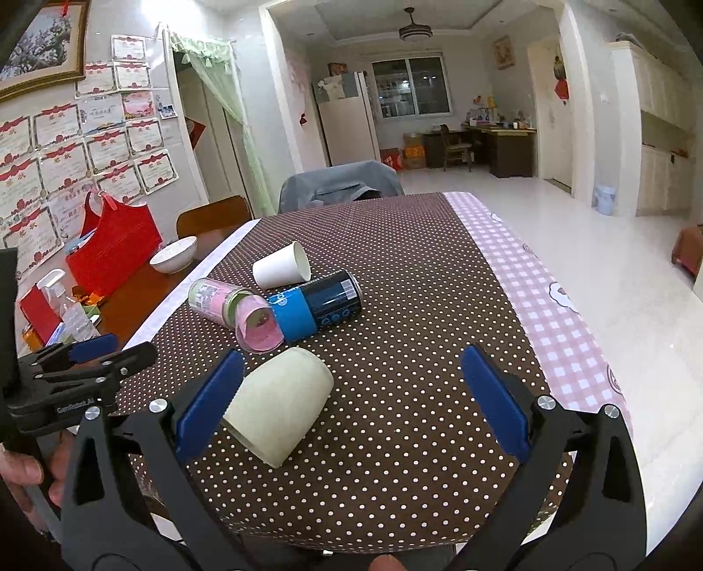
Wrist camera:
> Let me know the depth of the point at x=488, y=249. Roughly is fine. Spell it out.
seventeen inches
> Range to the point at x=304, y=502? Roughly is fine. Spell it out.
six inches
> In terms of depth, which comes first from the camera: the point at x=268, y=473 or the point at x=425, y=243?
the point at x=268, y=473
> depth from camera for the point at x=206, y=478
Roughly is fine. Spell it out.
seven inches
